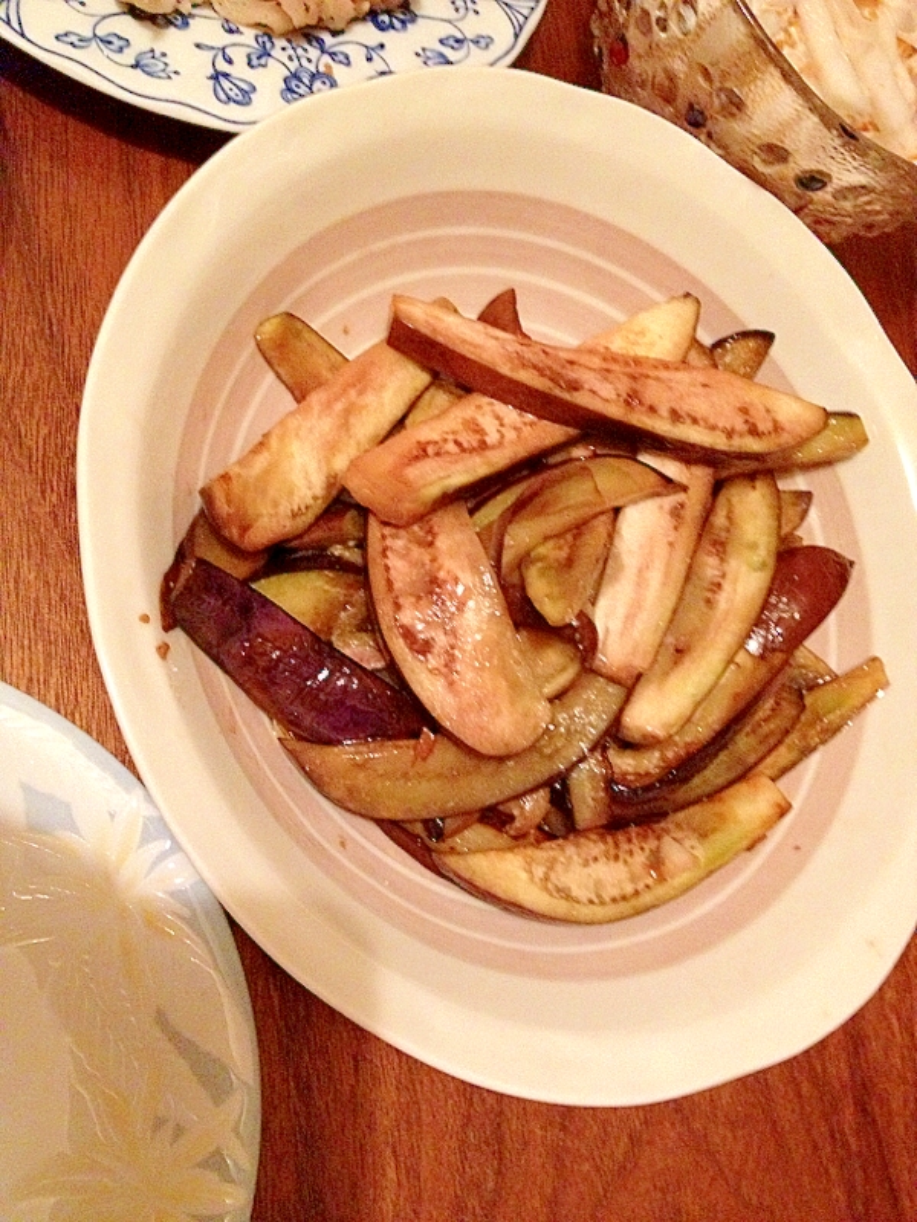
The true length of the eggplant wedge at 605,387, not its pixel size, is 11.2 cm.
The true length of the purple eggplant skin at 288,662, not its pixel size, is 6.9 cm.
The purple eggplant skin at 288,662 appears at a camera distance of 30.9 cm.
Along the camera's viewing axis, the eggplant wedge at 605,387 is 32.1 cm out.
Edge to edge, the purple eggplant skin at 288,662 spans 2.2 cm.
